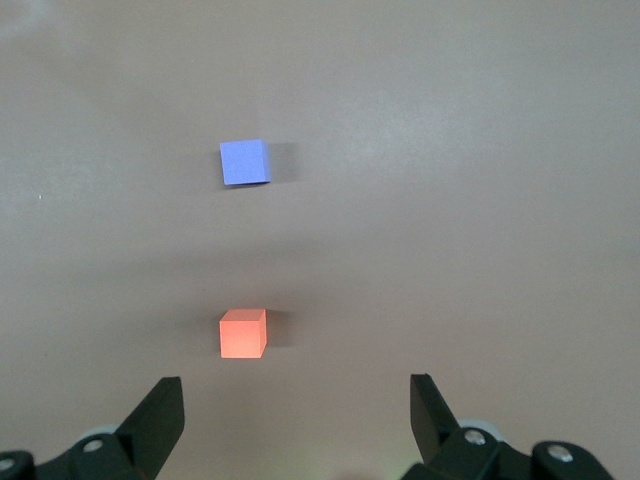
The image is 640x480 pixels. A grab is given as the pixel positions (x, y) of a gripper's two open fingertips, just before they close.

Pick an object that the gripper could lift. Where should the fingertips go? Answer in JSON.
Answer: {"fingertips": [[221, 165], [275, 161]]}

